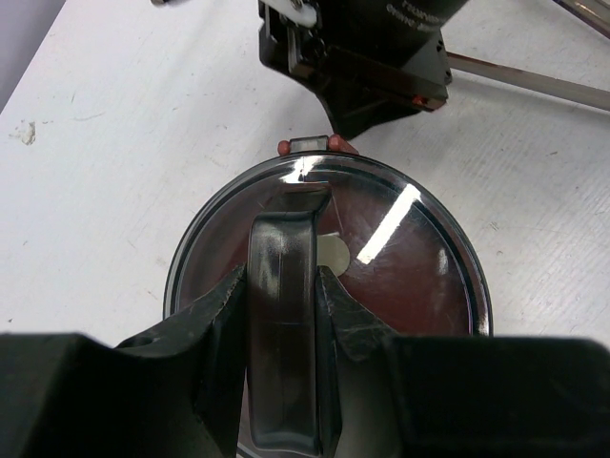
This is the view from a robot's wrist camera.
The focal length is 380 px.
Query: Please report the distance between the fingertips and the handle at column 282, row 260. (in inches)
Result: ~1.0 inches.
